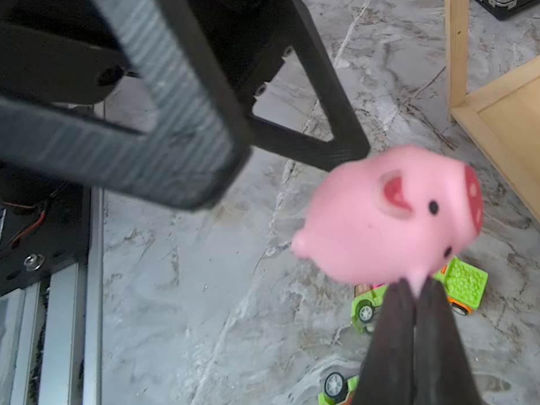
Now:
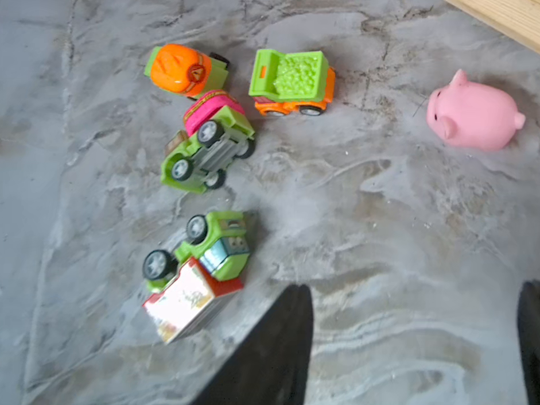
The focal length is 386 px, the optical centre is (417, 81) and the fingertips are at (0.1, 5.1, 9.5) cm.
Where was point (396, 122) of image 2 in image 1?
[520, 353]
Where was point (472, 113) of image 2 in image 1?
out of view
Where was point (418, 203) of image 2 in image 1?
out of view
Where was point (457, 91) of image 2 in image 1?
out of view
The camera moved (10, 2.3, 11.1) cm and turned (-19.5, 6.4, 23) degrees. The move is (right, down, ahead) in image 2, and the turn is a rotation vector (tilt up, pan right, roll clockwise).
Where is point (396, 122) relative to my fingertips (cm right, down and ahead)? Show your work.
In image 1: (520, 353)
Lens distortion: small
With the camera's turn undone = (520, 353) rotated by (19.5, -6.4, -23) degrees = (523, 146)
Shift in x = 523 - 396 = 127 px
Pixels from centre = 523 - 417 = 106 px
Depth = (focal length * move right - pixels from centre * move ahead) / shift = (386 * 10 - 106 * 11.1) / 127 = (3860 - 1176.6) / 127 = 2683.4 / 127 = 21.1 cm
Right of the camera = (x - centre x) * depth / focal length = (396 - 417) * 21.1 / 386 = -1.1 cm
Down from the camera = (y - centre y) * depth / focal length = (122 - 81) * 21.1 / 386 = 2.2 cm
From the fingertips = (right, down, depth) - fingertips = (-1.1, 2.2, 21.1) - (0.1, 5.1, 9.5) = (-1.2, -2.9, 11.6) cm
Between the fingers? no
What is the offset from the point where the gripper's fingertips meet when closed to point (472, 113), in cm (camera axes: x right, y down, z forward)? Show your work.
In image 1: out of view, so can't triangulate
Depth by eye: about 18.5 cm
Right of the camera = (x - centre x) * depth / focal length = (472 - 417) * 18.5 / 386 = 2.6 cm
Down from the camera = (y - centre y) * depth / focal length = (113 - 81) * 18.5 / 386 = 1.5 cm
From the fingertips = (right, down, depth) - fingertips = (2.6, 1.5, 18.5) - (0.1, 5.1, 9.5) = (2.5, -3.6, 9.0) cm
Between the fingers? no
